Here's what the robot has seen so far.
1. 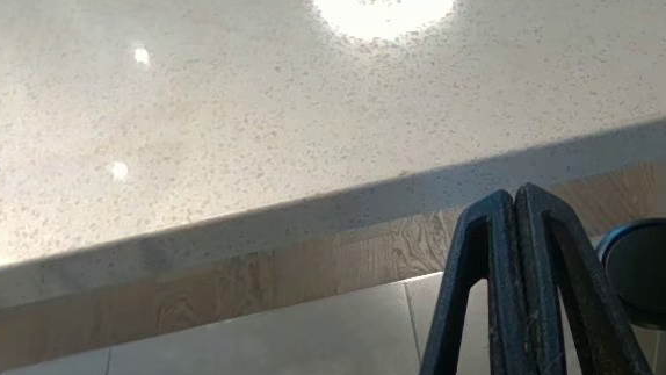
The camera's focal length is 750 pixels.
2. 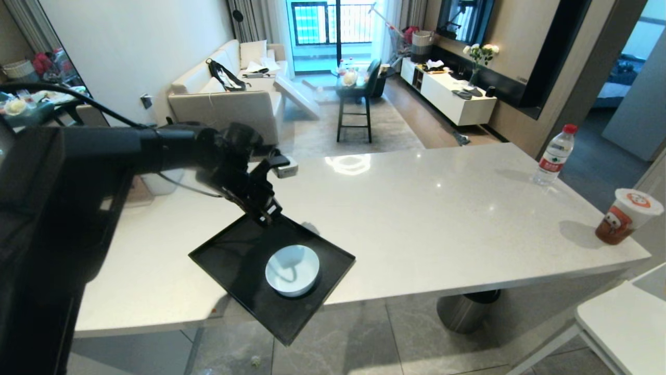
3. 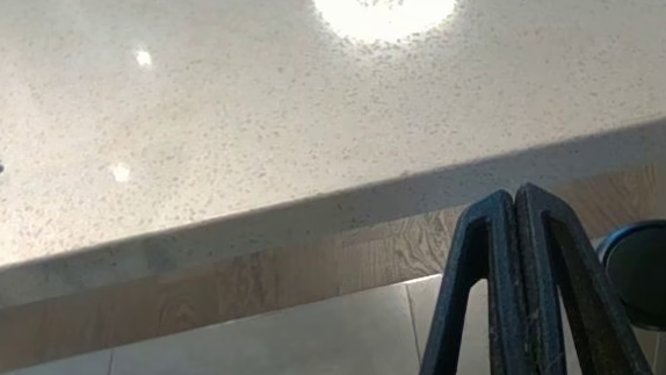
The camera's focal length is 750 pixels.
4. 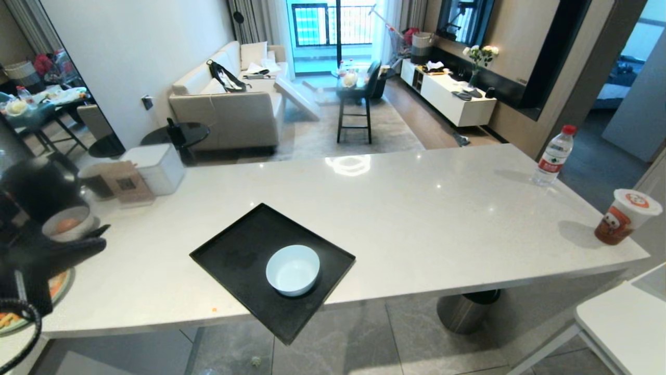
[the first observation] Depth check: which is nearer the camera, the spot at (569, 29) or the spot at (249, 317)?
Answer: The nearer one is the spot at (569, 29).
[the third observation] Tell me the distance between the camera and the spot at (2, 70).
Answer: Its depth is about 0.686 m.
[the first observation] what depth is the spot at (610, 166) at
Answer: Looks like 0.480 m.
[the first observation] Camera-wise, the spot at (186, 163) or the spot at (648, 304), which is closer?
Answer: The spot at (186, 163), I think.
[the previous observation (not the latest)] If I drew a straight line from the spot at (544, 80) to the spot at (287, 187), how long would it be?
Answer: Just about 0.193 m.
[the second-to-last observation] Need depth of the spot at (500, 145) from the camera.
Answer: Looks like 0.475 m.
